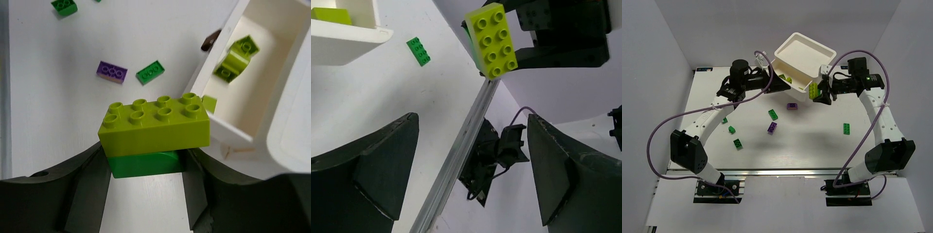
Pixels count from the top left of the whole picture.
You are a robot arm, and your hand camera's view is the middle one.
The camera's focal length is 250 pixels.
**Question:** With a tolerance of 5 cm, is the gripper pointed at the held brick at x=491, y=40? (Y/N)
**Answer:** Y.

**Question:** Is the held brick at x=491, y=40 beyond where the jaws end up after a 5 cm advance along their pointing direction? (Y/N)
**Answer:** Y.

